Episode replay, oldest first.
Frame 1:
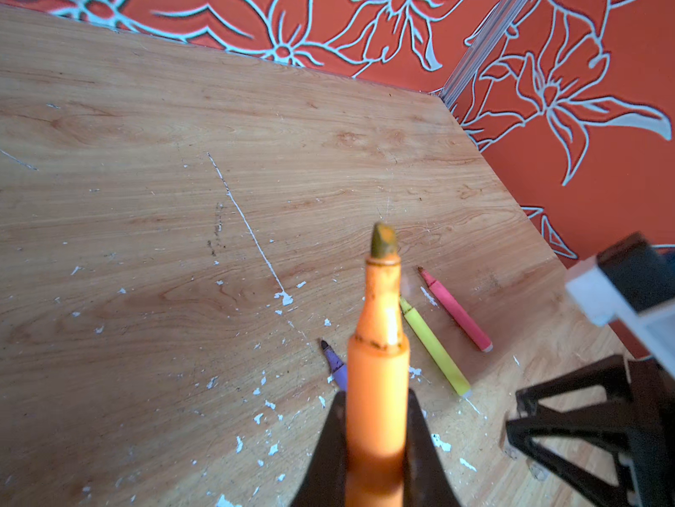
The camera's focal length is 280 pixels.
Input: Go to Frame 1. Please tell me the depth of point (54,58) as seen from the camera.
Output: Point (54,58) sits about 31.0cm away.
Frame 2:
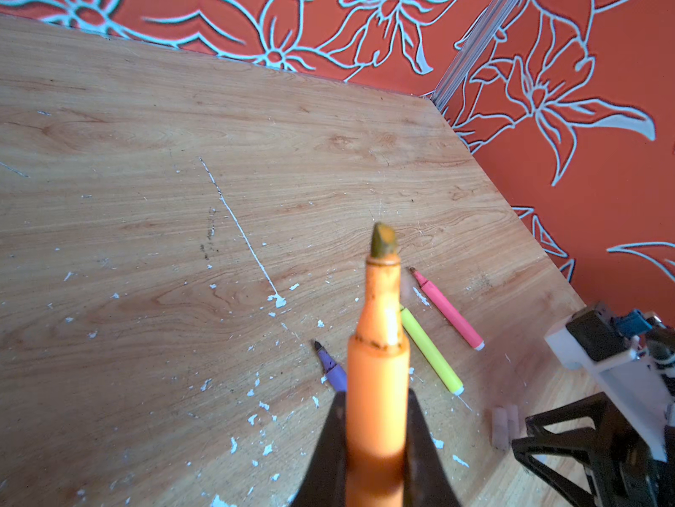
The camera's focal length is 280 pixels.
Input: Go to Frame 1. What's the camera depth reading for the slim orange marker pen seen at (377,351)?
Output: Around 6.4cm.
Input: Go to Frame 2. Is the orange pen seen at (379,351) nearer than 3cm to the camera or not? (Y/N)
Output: N
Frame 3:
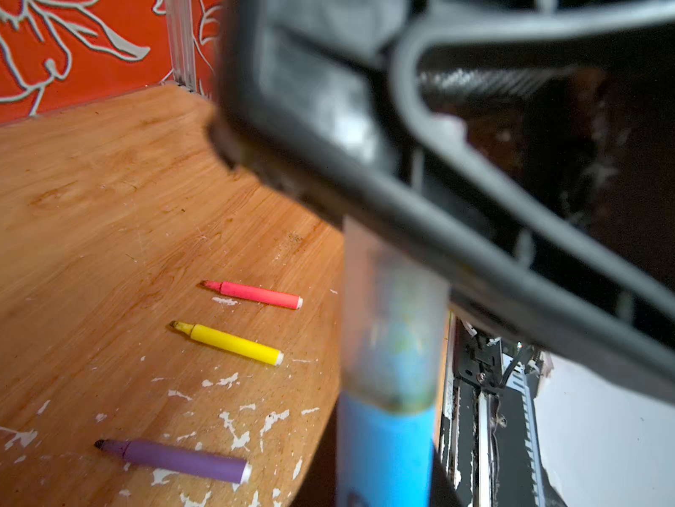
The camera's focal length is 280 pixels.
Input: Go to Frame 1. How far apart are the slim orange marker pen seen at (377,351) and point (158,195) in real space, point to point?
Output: 28.3cm
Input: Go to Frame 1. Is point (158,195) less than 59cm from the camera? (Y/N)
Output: Y
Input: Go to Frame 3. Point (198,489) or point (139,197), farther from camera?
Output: It would be point (139,197).
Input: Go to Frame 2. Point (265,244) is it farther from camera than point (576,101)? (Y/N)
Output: N
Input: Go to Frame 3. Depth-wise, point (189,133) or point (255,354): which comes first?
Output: Point (255,354), I think.
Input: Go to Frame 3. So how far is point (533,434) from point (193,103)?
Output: Roughly 81.1cm in a straight line.
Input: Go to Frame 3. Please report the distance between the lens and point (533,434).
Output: Estimated at 34.6cm.
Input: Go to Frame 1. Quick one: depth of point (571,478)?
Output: Somewhere near 16.5cm.
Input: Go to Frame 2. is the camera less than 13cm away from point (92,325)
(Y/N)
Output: N
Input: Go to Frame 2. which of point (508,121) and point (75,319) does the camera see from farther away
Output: Point (508,121) sits farther back.
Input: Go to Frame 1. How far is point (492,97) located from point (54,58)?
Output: They're about 75.7cm apart.
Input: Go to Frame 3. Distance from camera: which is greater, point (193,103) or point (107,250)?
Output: point (193,103)
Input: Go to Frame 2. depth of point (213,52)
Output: It's about 45.2cm away.
